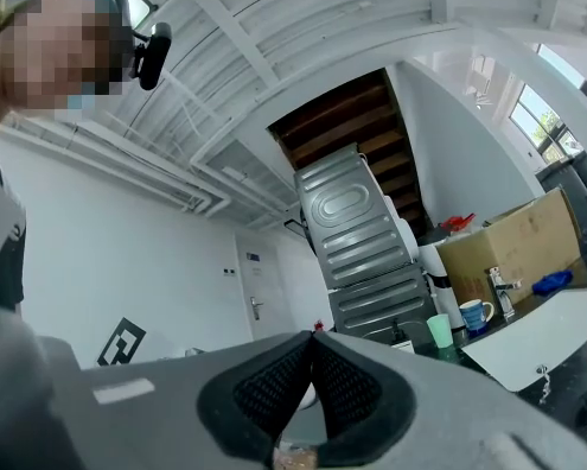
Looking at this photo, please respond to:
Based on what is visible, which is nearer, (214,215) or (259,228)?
(214,215)

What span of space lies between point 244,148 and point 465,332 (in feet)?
7.521

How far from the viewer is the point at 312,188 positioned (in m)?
1.124

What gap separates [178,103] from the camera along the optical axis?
126.7cm

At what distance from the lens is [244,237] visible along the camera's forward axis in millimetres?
2869

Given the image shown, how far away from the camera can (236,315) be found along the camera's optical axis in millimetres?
2055

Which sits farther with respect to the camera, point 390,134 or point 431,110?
point 390,134

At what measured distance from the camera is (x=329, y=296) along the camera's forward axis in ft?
2.993

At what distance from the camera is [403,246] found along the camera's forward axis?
2.566 ft

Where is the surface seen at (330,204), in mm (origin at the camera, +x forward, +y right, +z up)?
(1036, 215, 181)

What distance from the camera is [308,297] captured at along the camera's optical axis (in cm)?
333.0

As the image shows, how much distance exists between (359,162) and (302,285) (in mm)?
2817

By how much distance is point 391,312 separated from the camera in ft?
2.416

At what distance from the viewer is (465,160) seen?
0.935 m

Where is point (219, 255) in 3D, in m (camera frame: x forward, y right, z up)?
(2.258, -0.956, -0.262)

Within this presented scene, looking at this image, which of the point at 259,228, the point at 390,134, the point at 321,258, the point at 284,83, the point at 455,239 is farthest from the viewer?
the point at 259,228

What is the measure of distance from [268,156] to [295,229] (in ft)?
6.089

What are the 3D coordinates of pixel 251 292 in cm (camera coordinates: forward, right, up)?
(247.4, -60.4, -81.5)

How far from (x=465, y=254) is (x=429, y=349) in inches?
18.50

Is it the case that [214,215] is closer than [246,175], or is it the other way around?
[246,175]

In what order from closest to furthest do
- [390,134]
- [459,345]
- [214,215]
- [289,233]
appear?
[459,345] → [390,134] → [214,215] → [289,233]

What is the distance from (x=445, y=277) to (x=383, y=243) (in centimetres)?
81.0

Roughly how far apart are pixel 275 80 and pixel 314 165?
0.808 metres
